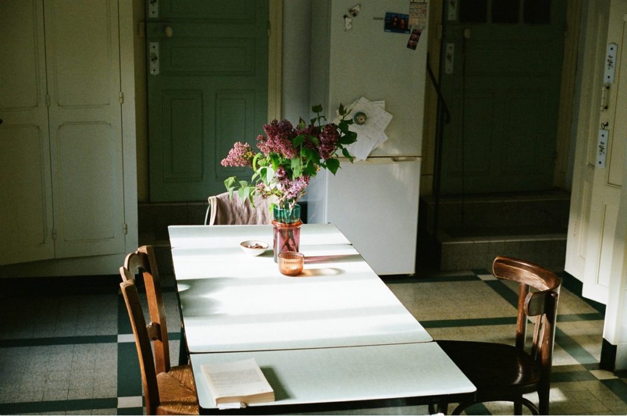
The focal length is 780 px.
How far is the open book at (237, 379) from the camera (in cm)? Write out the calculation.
Endpoints: (208, 388), (268, 381)
True size ≈ 16.2 cm
Apparent size = sqrt((268 - 208)^2 + (388 - 381)^2) = 60 px
Depth = focal length * true size / apparent size = 780 * 16.2 / 60 = 210.6 cm
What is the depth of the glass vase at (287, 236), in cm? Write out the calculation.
Endpoints: (275, 204), (276, 262)
True size ≈ 22.4 cm
Apparent size = sqrt((276 - 275)^2 + (262 - 204)^2) = 58 px
Depth = focal length * true size / apparent size = 780 * 22.4 / 58 = 301.2 cm
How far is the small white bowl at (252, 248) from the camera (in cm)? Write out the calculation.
Endpoints: (240, 246), (268, 247)
True size ≈ 11.4 cm
Apparent size = sqrt((268 - 240)^2 + (247 - 246)^2) = 28 px
Depth = focal length * true size / apparent size = 780 * 11.4 / 28 = 317.6 cm
